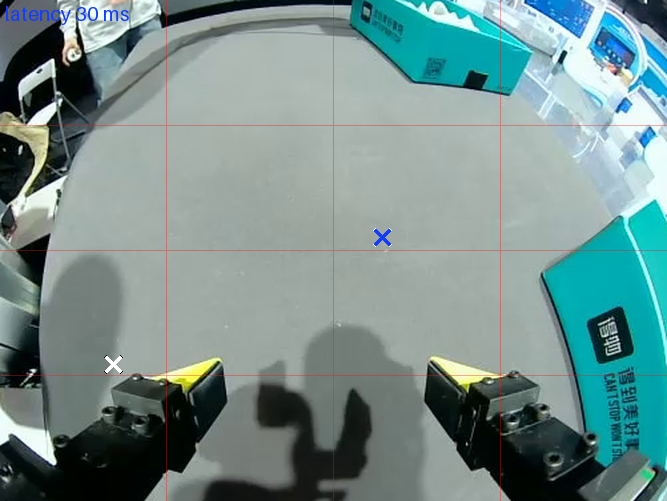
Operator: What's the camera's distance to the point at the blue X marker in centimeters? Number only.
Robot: 28.4
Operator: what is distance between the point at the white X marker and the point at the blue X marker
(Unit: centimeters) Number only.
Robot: 30.0
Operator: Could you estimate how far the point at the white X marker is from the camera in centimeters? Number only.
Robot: 19.2
